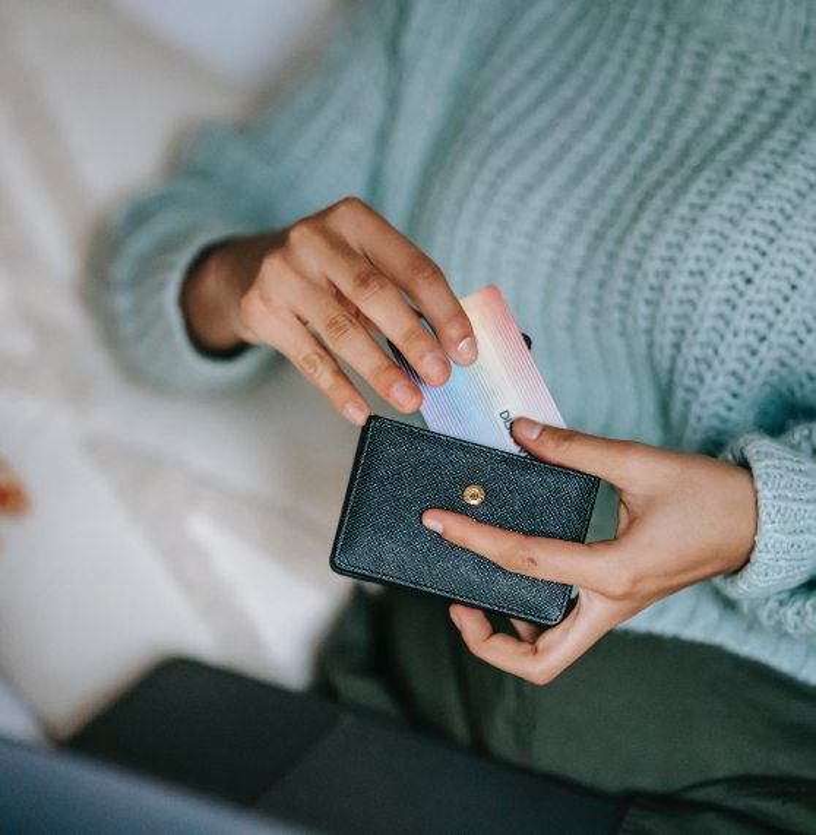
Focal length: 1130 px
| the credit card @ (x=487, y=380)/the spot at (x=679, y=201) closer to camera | The credit card @ (x=487, y=380) |
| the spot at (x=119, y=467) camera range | 26.5 inches |
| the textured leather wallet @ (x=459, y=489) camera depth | 19.2 inches |
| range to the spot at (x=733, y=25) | 23.9 inches |
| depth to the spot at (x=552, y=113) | 25.4 inches |
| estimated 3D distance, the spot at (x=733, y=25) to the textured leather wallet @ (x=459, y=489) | 12.1 inches |
